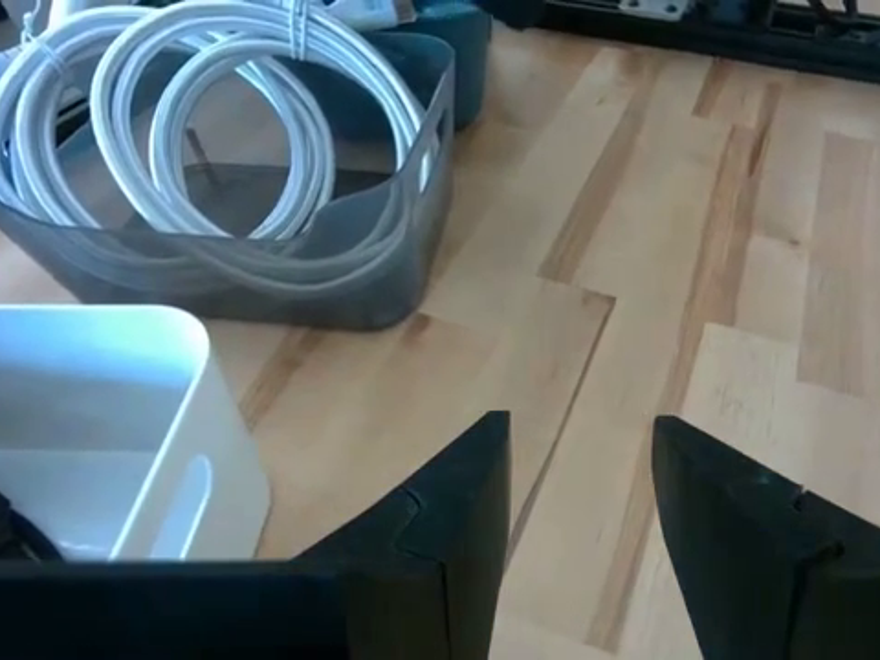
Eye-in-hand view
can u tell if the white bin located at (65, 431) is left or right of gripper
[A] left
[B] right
[A]
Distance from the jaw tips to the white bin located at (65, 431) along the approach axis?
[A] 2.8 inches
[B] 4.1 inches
[B]
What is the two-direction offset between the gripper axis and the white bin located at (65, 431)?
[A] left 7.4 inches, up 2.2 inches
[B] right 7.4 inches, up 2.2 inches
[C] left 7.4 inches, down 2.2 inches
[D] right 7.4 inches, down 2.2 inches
[C]
